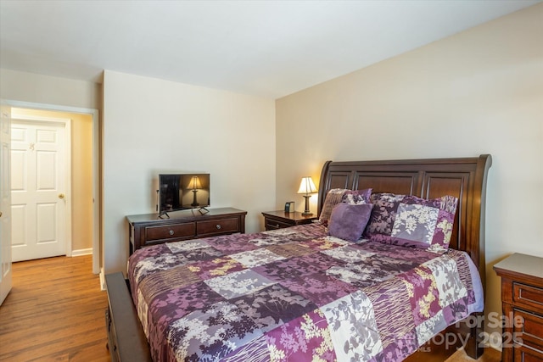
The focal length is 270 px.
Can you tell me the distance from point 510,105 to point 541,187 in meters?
0.64

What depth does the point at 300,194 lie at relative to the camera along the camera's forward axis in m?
4.05

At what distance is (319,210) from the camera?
3479 mm

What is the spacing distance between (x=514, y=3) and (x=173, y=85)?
11.3 feet

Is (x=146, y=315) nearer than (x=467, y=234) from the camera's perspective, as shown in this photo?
Yes

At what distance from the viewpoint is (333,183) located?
328cm

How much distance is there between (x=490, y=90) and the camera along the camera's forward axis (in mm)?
2166

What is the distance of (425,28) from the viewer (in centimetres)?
225

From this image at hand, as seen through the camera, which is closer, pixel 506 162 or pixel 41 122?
pixel 506 162

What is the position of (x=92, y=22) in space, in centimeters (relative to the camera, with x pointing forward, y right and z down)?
(216, -141, -125)

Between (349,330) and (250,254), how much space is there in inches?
35.9

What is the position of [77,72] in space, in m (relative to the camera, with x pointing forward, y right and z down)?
(3.19, -2.26, -1.26)

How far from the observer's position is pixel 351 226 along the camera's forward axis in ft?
7.77

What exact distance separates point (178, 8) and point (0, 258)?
302cm

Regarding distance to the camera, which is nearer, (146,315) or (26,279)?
(146,315)

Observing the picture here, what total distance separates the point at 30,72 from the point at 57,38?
119cm

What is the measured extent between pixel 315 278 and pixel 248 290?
15.2 inches

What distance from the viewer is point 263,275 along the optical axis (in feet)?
5.17

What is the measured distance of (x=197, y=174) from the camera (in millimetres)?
3541

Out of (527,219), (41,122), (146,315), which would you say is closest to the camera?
(146,315)

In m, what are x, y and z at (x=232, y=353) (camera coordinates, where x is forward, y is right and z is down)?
(0.92, -0.13, 0.58)

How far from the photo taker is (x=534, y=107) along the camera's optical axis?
1.96 m

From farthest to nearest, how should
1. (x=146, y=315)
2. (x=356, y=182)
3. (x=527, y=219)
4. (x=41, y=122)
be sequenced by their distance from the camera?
(x=41, y=122) > (x=356, y=182) > (x=527, y=219) > (x=146, y=315)
